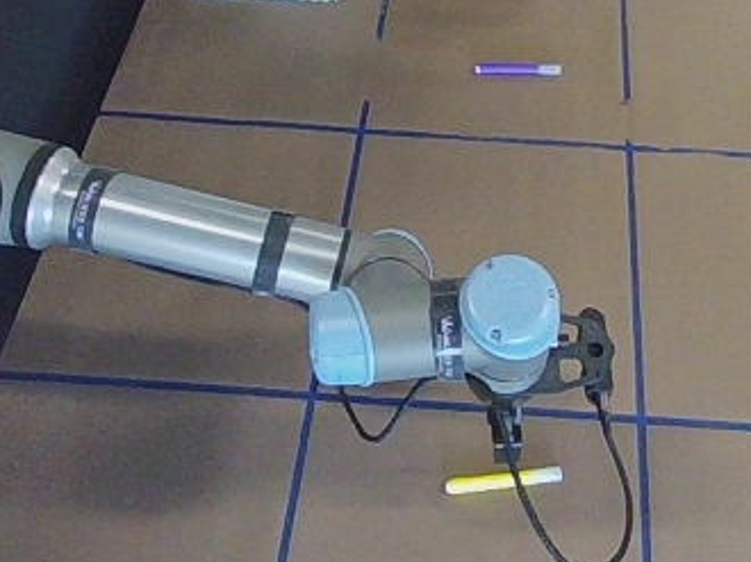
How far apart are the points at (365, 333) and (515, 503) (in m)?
0.431
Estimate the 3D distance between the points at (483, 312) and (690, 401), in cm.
51.0
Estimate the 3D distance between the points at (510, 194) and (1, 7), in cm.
74.2
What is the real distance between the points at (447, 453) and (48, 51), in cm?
85.6
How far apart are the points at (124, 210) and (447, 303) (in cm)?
30.5
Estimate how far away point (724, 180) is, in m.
1.205
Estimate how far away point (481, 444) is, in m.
0.987
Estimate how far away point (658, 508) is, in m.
0.950
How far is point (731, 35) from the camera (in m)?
1.368
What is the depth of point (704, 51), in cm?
135.0
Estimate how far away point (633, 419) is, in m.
1.004
